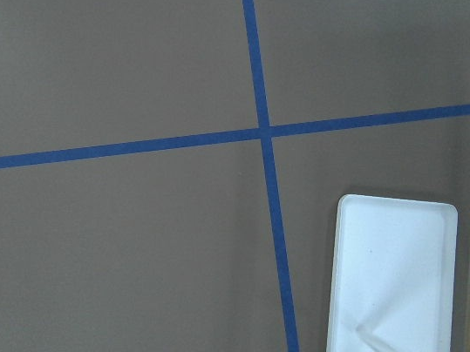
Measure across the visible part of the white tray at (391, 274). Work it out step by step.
Actual size ≈ 11.3 cm
Edge pixels: (332, 272), (455, 280)
Size in pixels = √((455 − 332)² + (280 − 272)²) = 123 px
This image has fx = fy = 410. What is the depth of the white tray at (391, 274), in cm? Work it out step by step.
Distance from the camera = focal length × actual size ÷ size in pixels = 410 × 11.3 ÷ 123 = 37.7 cm
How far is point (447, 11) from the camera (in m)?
0.383
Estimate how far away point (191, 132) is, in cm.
36.5
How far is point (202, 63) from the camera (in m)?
0.370
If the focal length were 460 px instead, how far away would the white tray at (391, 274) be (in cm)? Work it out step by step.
Distance from the camera = focal length × actual size ÷ size in pixels = 460 × 11.3 ÷ 123 = 42.3 cm
